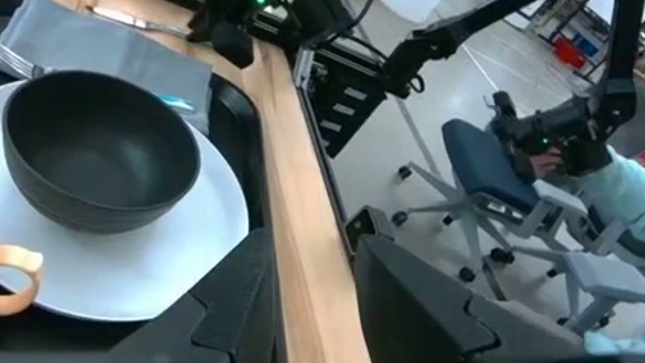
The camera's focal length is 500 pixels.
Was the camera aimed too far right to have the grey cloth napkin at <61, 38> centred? yes
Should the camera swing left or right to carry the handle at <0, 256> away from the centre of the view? right
